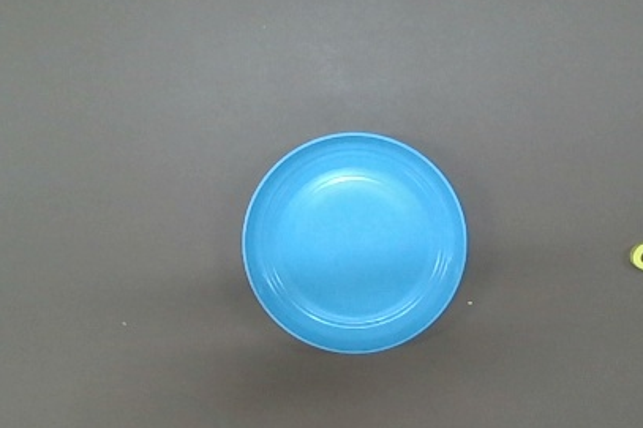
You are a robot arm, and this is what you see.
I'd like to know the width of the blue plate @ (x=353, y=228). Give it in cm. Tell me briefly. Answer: The width across the blue plate @ (x=353, y=228) works out to 19.8cm.
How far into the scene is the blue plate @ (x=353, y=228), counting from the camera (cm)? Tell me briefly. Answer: In this image, the depth of the blue plate @ (x=353, y=228) is roughly 55.9cm.
